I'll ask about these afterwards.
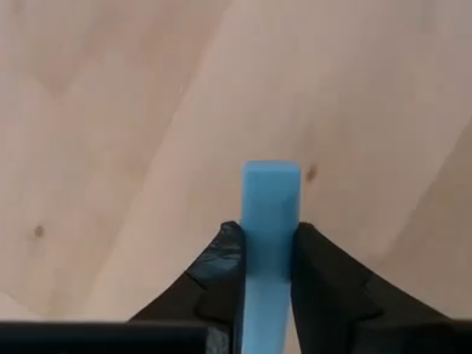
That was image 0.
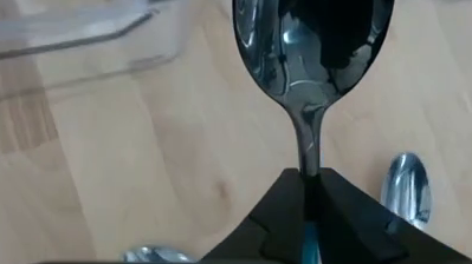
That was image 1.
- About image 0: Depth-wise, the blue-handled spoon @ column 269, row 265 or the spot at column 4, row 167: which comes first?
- The blue-handled spoon @ column 269, row 265.
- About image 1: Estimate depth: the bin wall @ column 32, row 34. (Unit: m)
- 0.211 m.
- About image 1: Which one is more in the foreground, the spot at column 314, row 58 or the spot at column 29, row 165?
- The spot at column 314, row 58.
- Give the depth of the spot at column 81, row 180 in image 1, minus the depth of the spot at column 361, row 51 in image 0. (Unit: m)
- 0.068 m.
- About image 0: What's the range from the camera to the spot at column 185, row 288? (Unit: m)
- 0.069 m.
